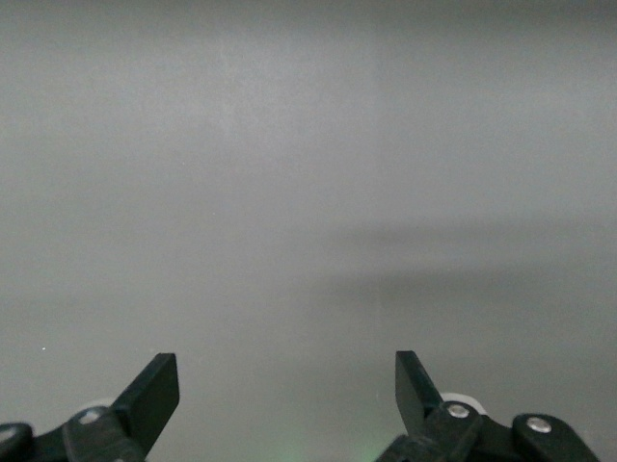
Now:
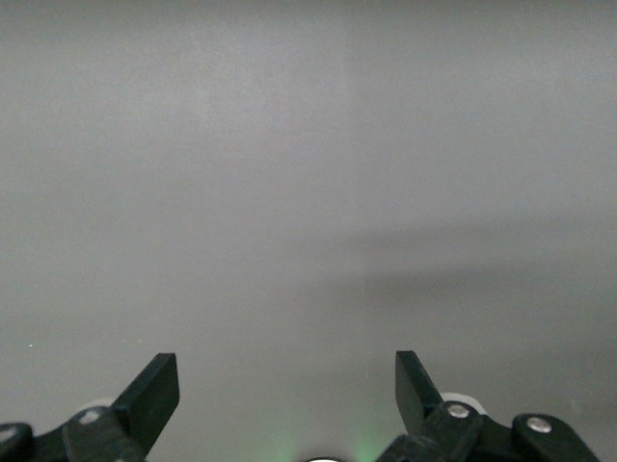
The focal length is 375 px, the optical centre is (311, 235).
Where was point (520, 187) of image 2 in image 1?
[543, 215]
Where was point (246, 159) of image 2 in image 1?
[268, 175]
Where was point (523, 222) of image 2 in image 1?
[544, 250]
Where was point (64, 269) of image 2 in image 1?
[79, 275]
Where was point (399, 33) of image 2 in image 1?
[429, 55]
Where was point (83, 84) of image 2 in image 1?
[108, 93]
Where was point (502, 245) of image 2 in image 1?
[522, 273]
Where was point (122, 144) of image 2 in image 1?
[144, 155]
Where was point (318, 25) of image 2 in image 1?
[348, 44]
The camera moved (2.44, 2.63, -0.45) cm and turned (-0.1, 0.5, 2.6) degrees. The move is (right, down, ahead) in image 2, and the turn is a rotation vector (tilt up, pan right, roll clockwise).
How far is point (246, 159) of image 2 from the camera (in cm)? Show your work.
In image 1: (268, 175)
Lens distortion: small
Without the rotation = (268, 175) rotated by (0.1, -0.5, -2.6) degrees = (262, 176)
Parallax in y = 176 - 159 = 17 px
Pixels from centre = 176 - 235 = -59 px
Depth = (focal length * move down - pixels from centre * move ahead) / parallax = (375 * 2.63 - (-59) * (-0.45)) / 17 = (986.25 - 26.55) / 17 = 959.7 / 17 = 56.5 cm
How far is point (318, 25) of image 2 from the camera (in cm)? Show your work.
In image 1: (348, 44)
Lens distortion: small
Without the rotation = (348, 44) rotated by (0.1, -0.5, -2.6) degrees = (336, 42)
Parallax in x = 336 - 318 = 18 px
Pixels from centre = 336 - 311 = 25 px
Depth = (focal length * move right - pixels from centre * move ahead) / parallax = (375 * 2.44 - 25 * (-0.45)) / 18 = (915 - (-11.25)) / 18 = 926.25 / 18 = 51.5 cm
